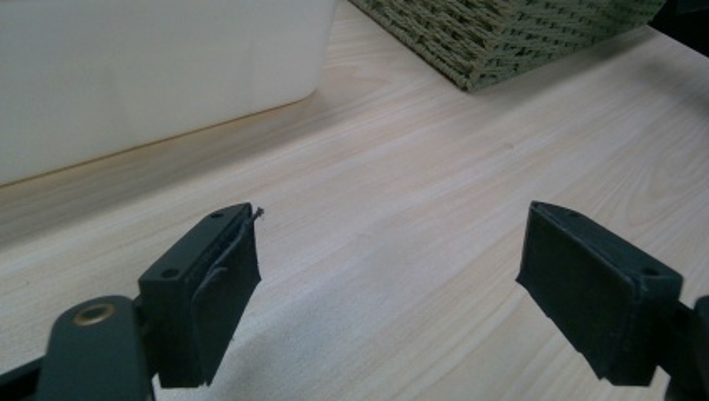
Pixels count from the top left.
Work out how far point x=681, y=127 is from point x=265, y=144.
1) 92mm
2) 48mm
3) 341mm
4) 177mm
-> 3) 341mm
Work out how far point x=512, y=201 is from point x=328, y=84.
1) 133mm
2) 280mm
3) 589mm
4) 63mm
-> 1) 133mm
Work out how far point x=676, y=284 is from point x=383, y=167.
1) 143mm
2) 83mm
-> 1) 143mm
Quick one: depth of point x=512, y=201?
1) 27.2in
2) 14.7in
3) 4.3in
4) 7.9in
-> 4) 7.9in
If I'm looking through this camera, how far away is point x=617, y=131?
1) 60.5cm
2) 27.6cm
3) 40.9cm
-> 2) 27.6cm
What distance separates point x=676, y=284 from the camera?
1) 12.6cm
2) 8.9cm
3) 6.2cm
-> 3) 6.2cm
